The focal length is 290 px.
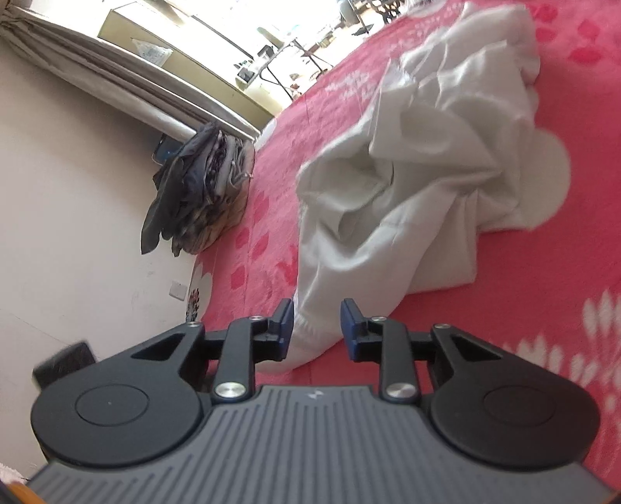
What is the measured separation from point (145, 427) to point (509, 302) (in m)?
0.197

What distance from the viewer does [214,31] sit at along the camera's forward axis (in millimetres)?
1971

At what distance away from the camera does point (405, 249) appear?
0.635ft

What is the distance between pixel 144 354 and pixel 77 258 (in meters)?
1.465

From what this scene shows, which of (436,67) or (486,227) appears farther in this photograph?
(436,67)

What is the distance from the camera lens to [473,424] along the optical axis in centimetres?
4.4

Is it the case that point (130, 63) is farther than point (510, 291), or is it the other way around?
point (130, 63)

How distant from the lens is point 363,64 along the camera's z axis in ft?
1.555

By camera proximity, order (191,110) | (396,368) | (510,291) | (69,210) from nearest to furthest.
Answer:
(396,368) < (510,291) < (69,210) < (191,110)

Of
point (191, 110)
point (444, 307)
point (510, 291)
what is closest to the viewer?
point (510, 291)

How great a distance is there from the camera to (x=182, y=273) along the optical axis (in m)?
1.422

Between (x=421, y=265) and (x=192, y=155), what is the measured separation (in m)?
0.522

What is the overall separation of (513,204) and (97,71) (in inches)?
79.25

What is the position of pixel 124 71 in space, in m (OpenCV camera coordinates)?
(-1.136, -1.047, 1.201)

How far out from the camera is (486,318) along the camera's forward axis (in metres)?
0.165

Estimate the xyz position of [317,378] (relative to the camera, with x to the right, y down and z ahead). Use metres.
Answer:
(0.002, 0.121, 0.249)

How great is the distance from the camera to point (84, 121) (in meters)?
1.225

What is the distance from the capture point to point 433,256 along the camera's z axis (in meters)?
0.198

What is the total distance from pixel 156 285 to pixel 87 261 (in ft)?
1.275

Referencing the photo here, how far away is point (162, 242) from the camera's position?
1.402m

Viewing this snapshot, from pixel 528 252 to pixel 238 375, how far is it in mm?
191

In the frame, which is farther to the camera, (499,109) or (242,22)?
(242,22)

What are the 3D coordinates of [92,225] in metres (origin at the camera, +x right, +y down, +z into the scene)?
(-1.137, -0.115, 1.156)
